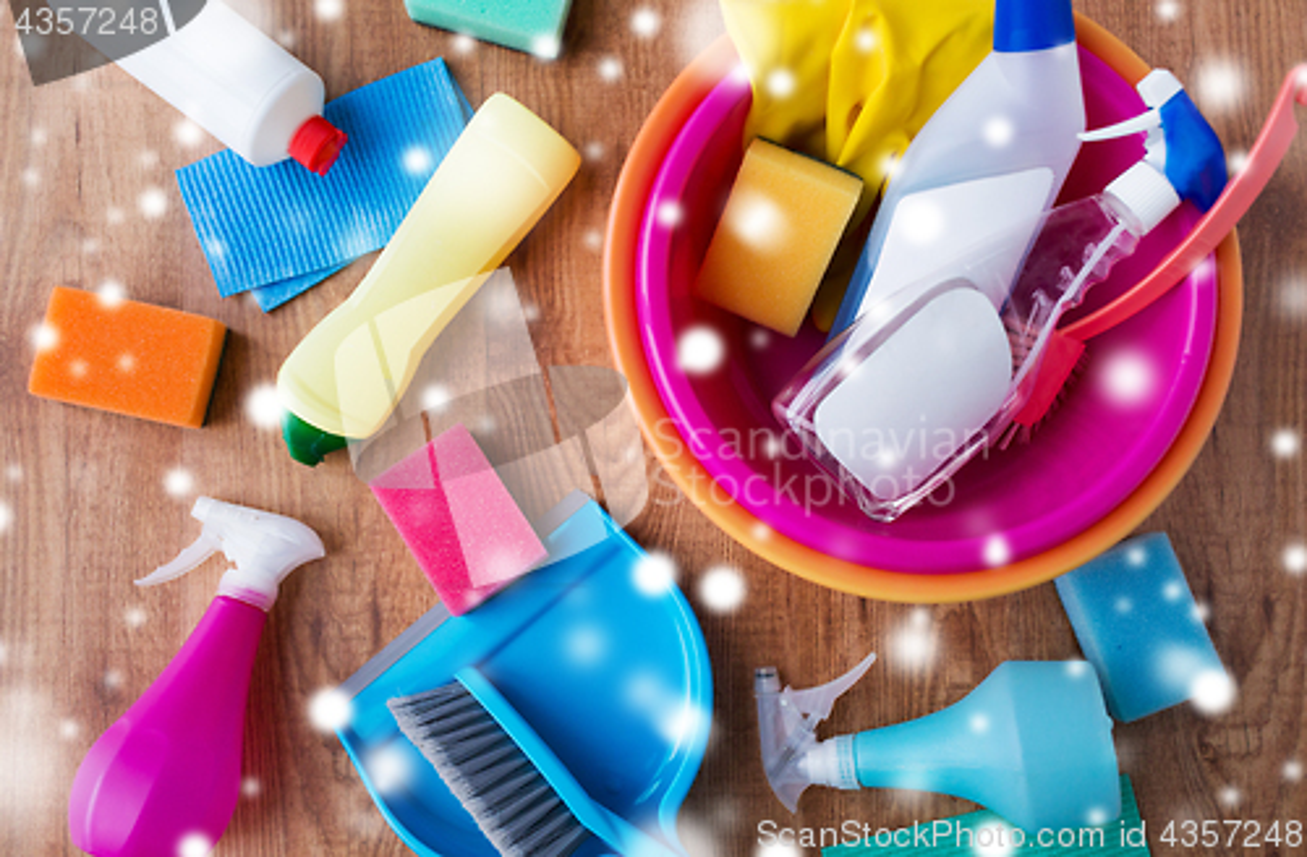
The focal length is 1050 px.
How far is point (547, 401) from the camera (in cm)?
59.6
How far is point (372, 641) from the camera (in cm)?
59.7
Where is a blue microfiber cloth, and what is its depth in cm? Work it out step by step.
Position in the image: (333, 205)
Edges: (210, 265), (463, 97)
Apparent size = √((463 − 210)² + (265 − 97)²) = 304 px
Physical size ≈ 17.1 cm
Depth = focal length × physical size / apparent size = 1050 × 17.1 / 304 = 59.1 cm
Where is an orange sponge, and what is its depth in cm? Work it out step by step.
Position in the image: (126, 356)
Edges: (37, 340), (215, 374)
Apparent size = √((215 − 37)² + (374 − 340)²) = 181 px
Physical size ≈ 10.2 cm
Depth = focal length × physical size / apparent size = 1050 × 10.2 / 181 = 59.2 cm
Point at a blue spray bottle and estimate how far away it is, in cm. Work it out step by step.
Position in the image: (960, 745)
Edges: (759, 732), (1114, 753)
Apparent size = √((1114 − 759)² + (753 − 732)²) = 356 px
Physical size ≈ 18.5 cm
Depth = focal length × physical size / apparent size = 1050 × 18.5 / 356 = 54.6 cm
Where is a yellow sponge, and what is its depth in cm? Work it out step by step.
Position in the image: (777, 236)
Edges: (743, 314), (809, 158)
Apparent size = √((809 − 743)² + (314 − 158)²) = 169 px
Physical size ≈ 8.4 cm
Depth = focal length × physical size / apparent size = 1050 × 8.4 / 169 = 52.2 cm
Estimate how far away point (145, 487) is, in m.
0.609
